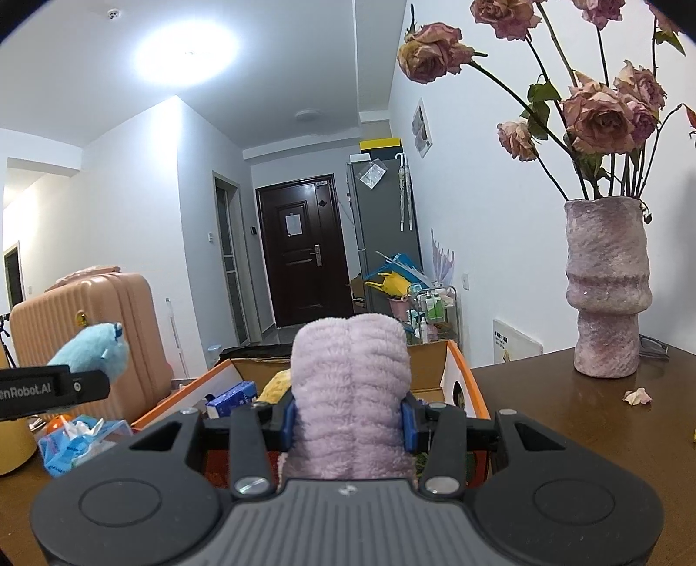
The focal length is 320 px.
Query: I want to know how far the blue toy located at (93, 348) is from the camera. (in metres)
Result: 0.159 metres.
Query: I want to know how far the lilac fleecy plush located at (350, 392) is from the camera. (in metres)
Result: 0.110 metres.
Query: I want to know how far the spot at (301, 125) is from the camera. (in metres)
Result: 3.657 metres.
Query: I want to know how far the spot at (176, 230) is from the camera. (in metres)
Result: 2.397 metres.
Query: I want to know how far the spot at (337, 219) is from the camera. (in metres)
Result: 4.513 metres.
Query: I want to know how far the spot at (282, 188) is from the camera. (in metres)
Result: 4.434 metres.
